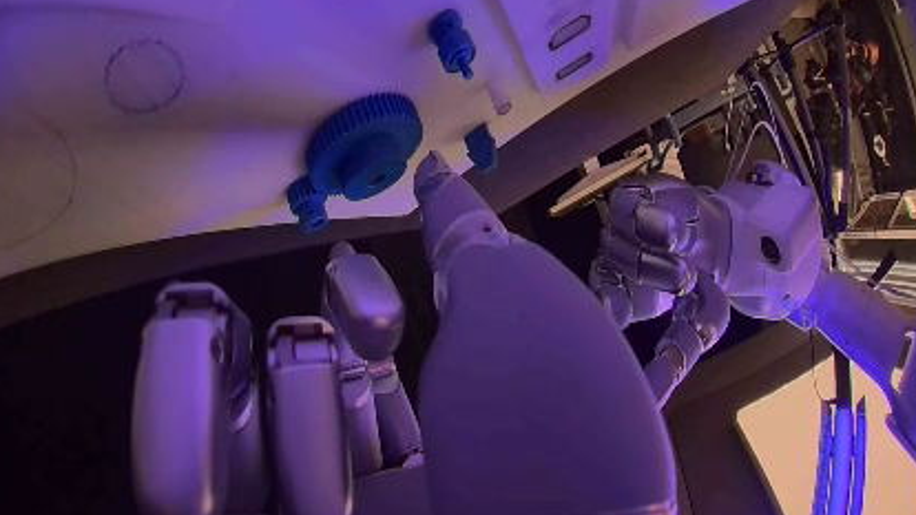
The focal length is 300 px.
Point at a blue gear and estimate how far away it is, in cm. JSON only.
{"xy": [370, 142], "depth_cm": 12.8}
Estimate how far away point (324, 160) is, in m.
0.124
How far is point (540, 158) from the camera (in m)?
0.362
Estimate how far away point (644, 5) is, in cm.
10.6
